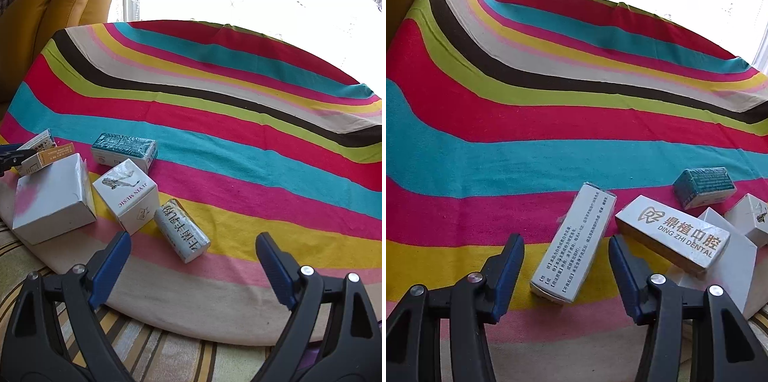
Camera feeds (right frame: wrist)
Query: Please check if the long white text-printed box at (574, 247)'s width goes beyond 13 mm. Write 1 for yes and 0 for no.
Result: 1
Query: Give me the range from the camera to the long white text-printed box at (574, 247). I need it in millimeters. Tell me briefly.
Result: Around 106 mm.
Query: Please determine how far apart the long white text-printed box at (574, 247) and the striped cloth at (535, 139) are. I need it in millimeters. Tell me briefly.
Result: Around 130 mm.
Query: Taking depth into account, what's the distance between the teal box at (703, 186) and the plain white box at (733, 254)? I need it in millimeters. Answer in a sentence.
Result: It comes to 66 mm.
